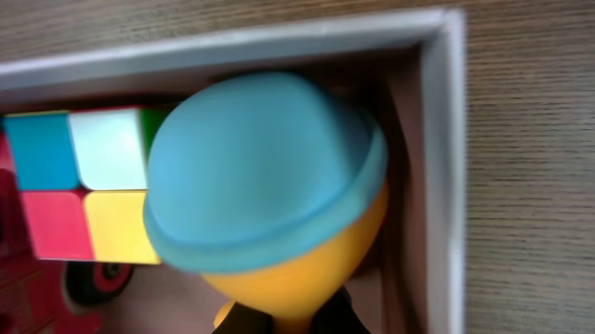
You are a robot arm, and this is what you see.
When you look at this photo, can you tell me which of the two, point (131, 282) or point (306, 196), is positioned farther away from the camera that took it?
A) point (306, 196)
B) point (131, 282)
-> B) point (131, 282)
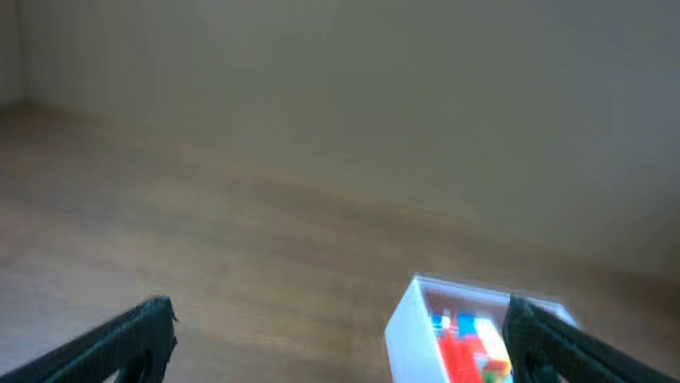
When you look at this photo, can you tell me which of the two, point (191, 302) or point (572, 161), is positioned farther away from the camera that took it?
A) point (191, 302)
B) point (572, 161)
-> B) point (572, 161)
